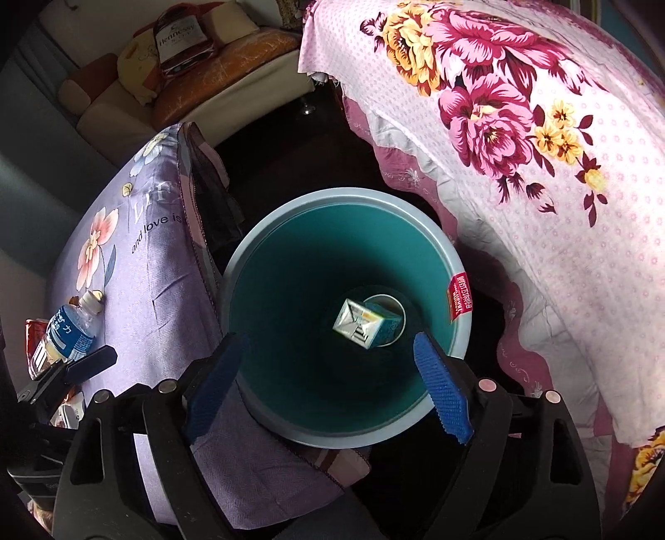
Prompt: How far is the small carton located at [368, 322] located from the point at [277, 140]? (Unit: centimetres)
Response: Approximately 102.5 cm

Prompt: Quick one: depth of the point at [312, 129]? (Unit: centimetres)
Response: Approximately 99.5 cm

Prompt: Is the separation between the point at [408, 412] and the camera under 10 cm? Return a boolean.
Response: False

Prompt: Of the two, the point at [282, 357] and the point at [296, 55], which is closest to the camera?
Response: The point at [282, 357]

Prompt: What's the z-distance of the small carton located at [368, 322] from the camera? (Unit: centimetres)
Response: Approximately 26.0 cm

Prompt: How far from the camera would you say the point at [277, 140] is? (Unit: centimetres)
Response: Approximately 102.5 cm

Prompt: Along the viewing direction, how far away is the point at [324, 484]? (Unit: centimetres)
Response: Approximately 16.5 cm

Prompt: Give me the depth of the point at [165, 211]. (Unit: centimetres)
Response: Approximately 24.9 cm

